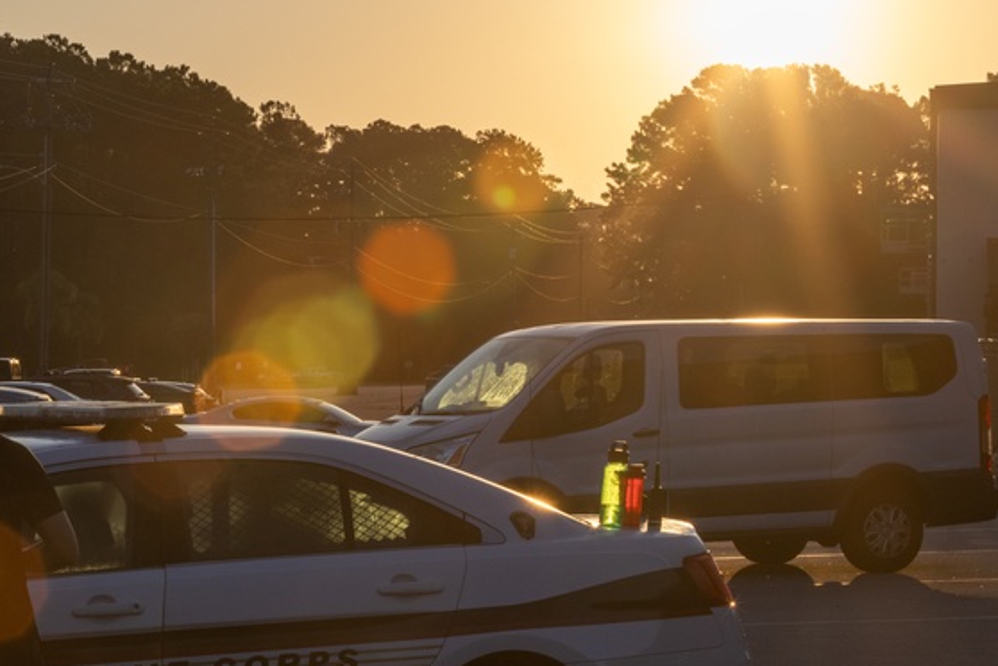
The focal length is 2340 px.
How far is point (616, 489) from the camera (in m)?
9.06
